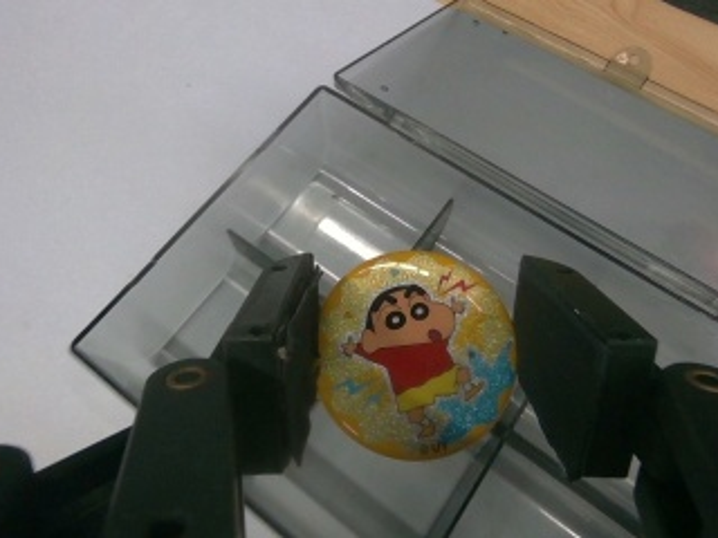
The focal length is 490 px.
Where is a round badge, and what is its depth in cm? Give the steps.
Location: (416, 328)
Edge pixels: (417, 252), (417, 458)
Size in the image = 458 - 252 = 206 px
Physical size ≈ 3.7 cm
Depth = focal length · physical size / size in the image = 490 · 3.7 / 206 = 8.8 cm
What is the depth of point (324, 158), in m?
0.21
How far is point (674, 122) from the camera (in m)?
0.23
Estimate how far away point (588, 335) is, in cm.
6.9
